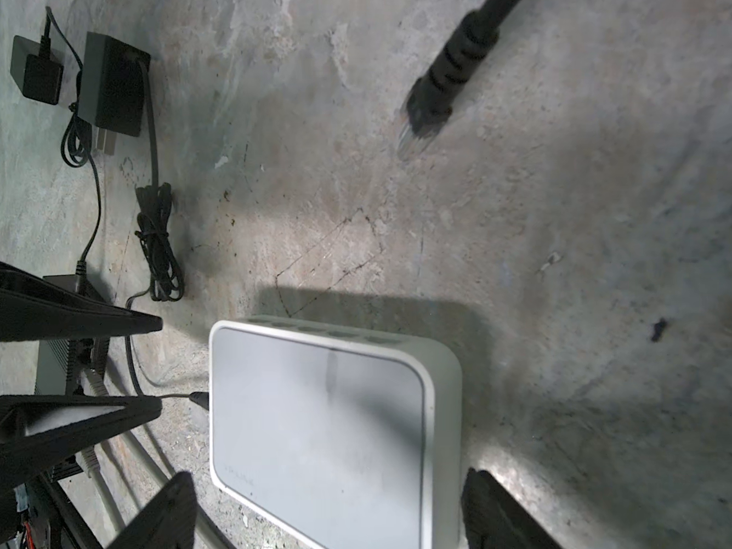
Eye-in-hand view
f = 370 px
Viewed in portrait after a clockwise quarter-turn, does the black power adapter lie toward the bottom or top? top
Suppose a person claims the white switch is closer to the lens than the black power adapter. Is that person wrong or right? right
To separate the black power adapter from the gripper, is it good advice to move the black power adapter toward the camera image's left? yes
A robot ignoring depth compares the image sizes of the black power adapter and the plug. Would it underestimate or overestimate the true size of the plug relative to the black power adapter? overestimate
